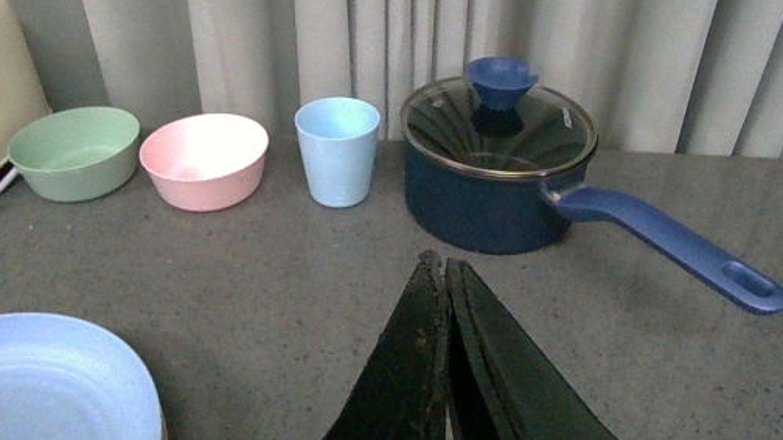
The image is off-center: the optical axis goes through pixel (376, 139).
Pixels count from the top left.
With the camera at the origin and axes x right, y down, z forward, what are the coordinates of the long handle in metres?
(0.196, 0.072, 0.366)
